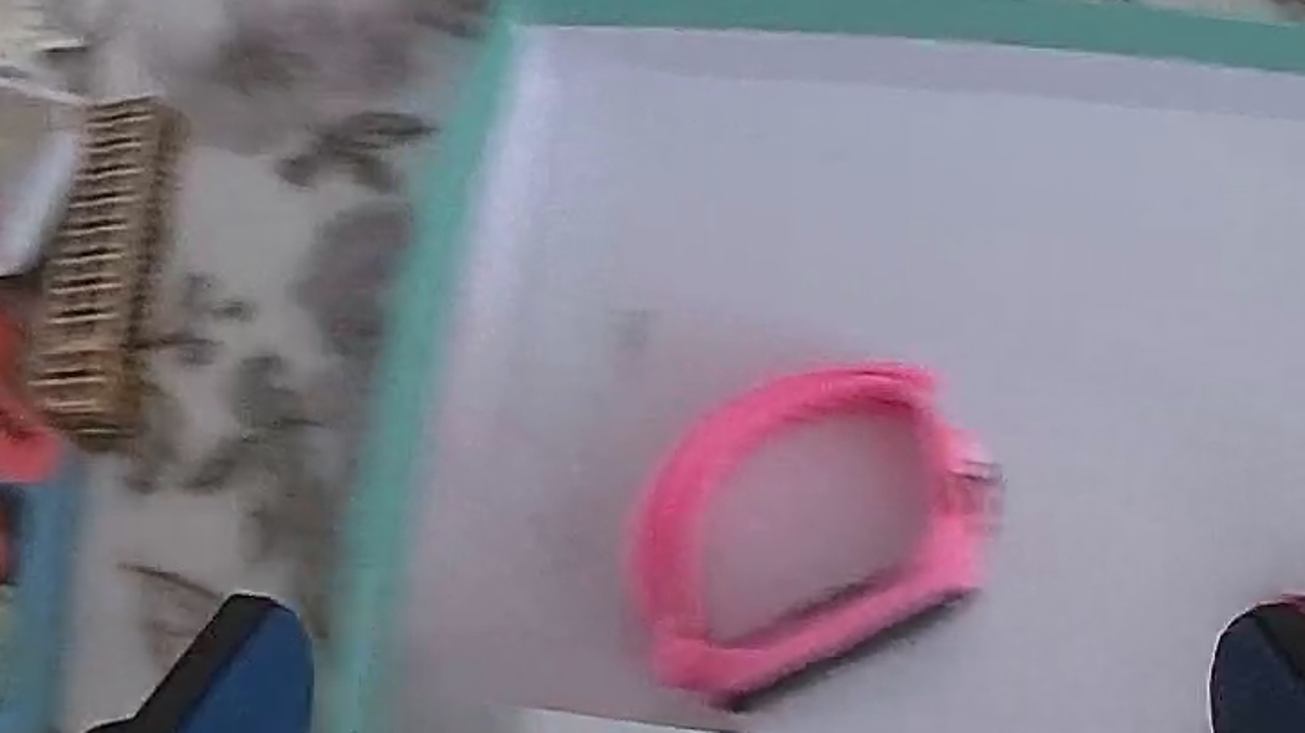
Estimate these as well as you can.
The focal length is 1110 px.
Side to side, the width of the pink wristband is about 6.3 centimeters.
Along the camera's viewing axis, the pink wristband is 17.6 centimeters out.
